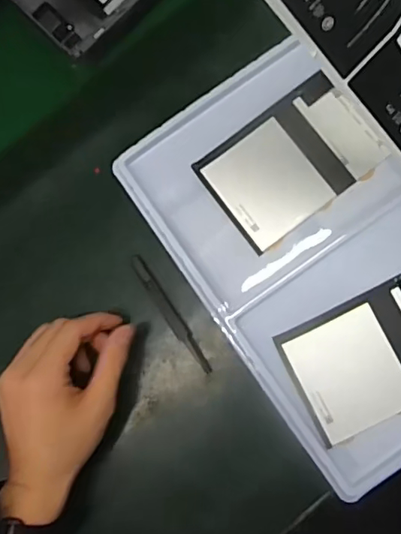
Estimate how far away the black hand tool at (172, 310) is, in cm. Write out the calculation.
Edges: (132, 256), (210, 373)
Real size across the view ≈ 11.6 cm
Apparent size = √((210 − 132)² + (373 − 256)²) = 141 px
Focal length ≈ 530 px
Depth = focal length × real size / apparent size = 530 × 11.6 / 141 = 43.6 cm
